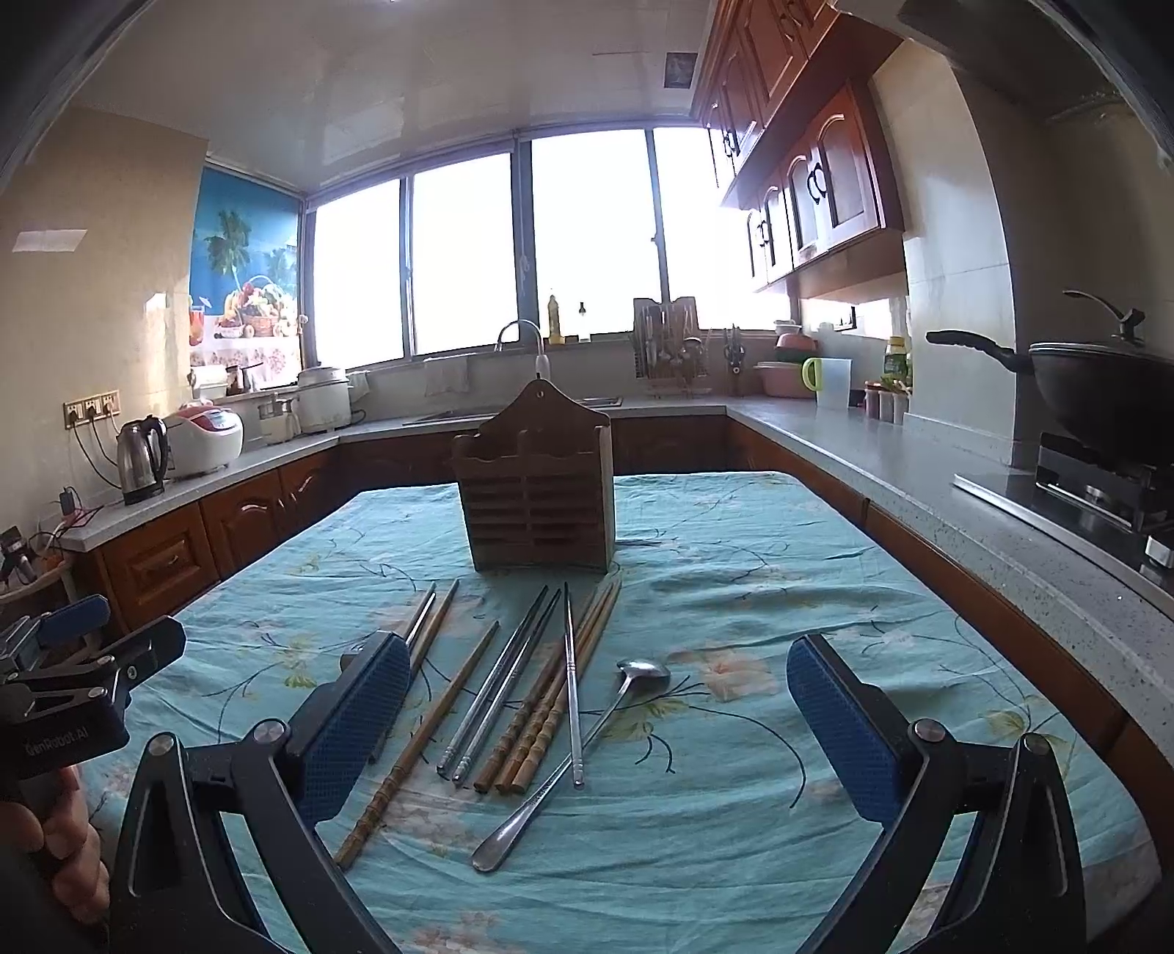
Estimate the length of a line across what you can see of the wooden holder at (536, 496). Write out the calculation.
True span ~ 19.2 cm
Opposite edges: (533, 380), (533, 567)
Apparent span = 567 - 380 = 187 px
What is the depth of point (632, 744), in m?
0.218
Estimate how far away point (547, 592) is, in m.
0.398
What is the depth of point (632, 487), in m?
0.700
